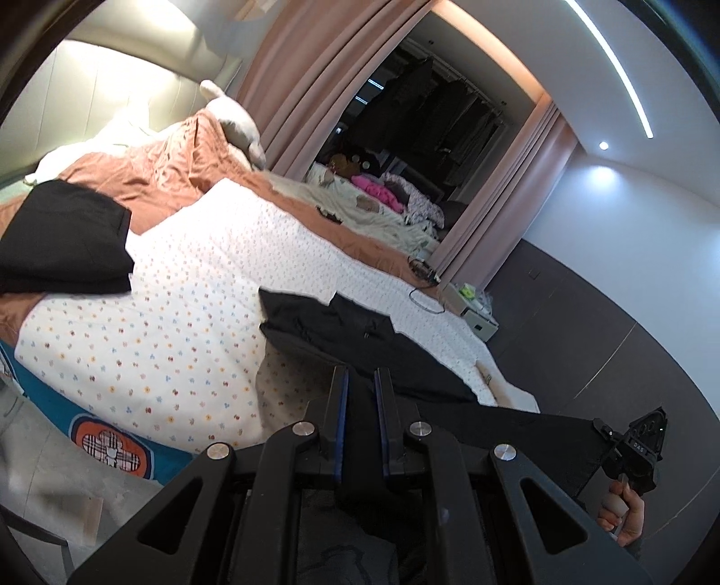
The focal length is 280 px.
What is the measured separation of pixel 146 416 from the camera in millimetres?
234

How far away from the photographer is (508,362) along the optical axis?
1.831 meters

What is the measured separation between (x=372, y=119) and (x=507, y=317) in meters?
1.897

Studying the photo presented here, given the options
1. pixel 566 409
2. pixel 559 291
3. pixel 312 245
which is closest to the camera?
pixel 312 245

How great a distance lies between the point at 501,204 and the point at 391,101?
1.182 meters

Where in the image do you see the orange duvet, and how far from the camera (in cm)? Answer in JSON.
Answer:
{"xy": [171, 167], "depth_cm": 73.0}

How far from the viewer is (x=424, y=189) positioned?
8.197ft

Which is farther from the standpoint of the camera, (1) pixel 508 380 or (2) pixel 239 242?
(1) pixel 508 380

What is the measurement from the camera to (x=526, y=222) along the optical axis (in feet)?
6.589

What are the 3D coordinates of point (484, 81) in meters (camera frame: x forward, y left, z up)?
(1.683, -1.131, 1.991)

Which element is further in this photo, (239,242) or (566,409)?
(566,409)

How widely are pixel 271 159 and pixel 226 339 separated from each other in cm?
154.6

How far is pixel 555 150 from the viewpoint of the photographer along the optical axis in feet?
5.469

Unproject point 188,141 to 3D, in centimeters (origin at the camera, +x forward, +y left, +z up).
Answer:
(76.5, 63.5, 60.9)

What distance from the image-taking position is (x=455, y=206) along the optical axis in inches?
92.53

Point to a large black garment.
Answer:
(342,324)

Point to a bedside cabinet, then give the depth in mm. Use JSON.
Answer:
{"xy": [477, 315], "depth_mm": 1936}

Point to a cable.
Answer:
(423, 302)

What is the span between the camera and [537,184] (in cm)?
183.0

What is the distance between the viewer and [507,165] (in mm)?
1712

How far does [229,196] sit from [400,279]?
30.93 inches
